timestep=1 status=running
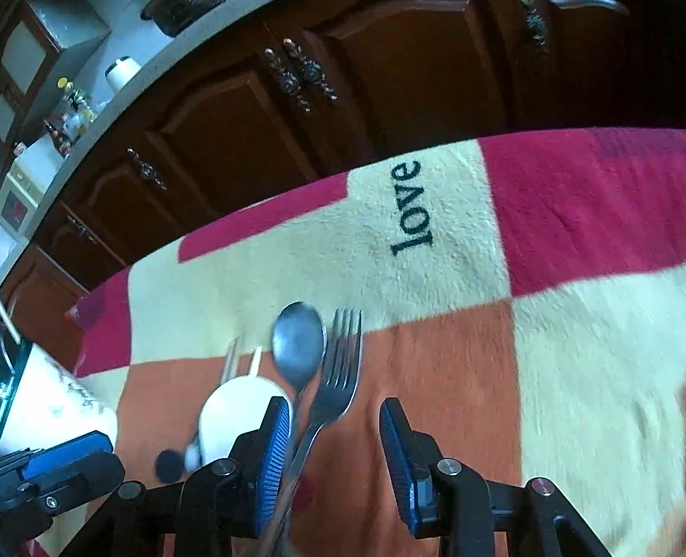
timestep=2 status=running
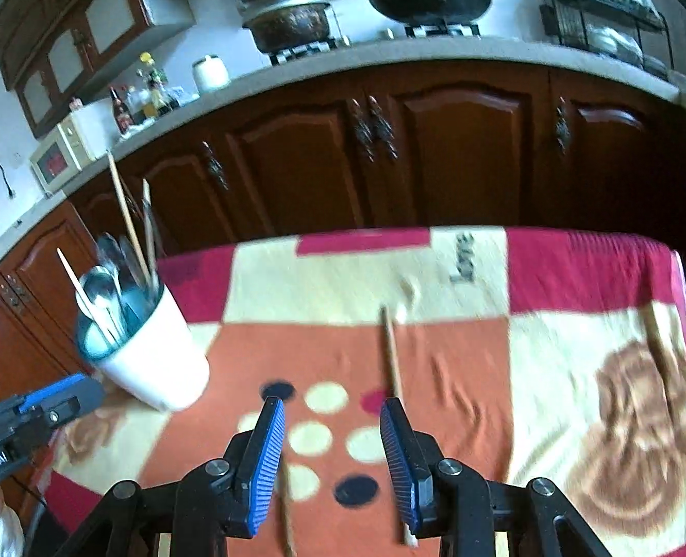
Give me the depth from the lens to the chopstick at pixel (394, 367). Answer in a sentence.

I'd estimate 286 mm.

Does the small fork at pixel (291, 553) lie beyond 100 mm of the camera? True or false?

true

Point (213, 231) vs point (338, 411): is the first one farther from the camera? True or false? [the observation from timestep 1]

true

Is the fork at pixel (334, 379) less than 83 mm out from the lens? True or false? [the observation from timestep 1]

false

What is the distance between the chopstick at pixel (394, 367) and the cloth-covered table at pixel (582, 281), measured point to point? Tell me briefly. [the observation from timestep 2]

Roughly 230 mm.

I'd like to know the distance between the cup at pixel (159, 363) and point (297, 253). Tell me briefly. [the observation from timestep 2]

Somewhere around 207 mm.

